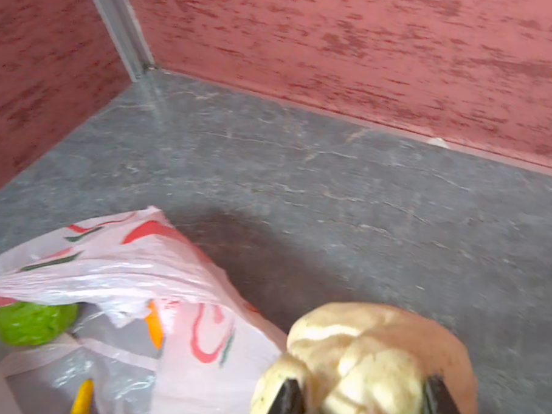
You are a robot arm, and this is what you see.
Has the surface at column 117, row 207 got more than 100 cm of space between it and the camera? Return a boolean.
false
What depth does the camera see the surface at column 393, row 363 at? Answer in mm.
86 mm
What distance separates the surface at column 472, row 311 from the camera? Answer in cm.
40.3 cm
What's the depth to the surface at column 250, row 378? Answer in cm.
30.2 cm
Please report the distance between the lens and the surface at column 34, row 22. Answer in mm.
680 mm
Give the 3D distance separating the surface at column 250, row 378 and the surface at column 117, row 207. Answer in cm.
36.5 cm
